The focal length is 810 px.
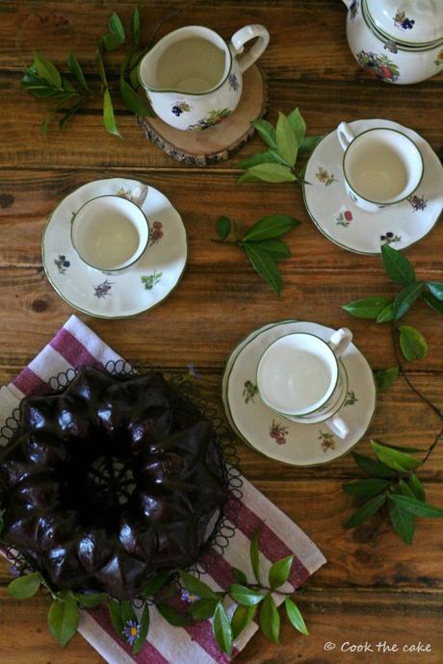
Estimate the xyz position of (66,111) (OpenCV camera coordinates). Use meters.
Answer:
(-0.19, -0.28, 1.02)

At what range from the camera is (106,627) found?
0.94 meters

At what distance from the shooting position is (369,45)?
94 centimetres

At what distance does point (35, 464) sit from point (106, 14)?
0.58 m

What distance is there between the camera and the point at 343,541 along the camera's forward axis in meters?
0.98

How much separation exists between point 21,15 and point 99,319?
0.40 meters

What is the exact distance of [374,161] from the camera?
974mm

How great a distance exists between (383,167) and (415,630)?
0.56m

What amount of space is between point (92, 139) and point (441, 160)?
43cm

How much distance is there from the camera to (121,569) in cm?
82

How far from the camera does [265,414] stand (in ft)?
3.14

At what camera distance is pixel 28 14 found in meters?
1.03

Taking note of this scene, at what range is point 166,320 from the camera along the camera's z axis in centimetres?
100

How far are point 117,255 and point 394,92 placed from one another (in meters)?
0.41

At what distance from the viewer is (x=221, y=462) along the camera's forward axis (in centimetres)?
91

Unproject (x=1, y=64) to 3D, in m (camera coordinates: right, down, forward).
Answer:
(-0.28, -0.34, 1.03)

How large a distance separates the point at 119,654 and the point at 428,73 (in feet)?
2.53

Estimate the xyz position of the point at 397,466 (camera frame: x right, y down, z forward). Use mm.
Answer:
(199, 152, 917)
